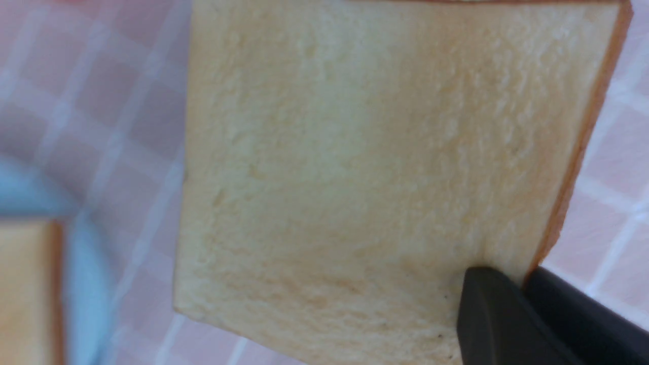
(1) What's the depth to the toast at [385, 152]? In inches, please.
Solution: 4.5 in
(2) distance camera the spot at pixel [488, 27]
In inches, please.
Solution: 4.0 in
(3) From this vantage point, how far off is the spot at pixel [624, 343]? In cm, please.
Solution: 8.3 cm
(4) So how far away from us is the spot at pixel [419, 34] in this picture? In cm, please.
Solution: 10.8 cm
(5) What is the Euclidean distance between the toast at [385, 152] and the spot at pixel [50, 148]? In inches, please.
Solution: 9.6 in
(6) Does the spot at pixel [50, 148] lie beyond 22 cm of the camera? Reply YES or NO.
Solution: YES
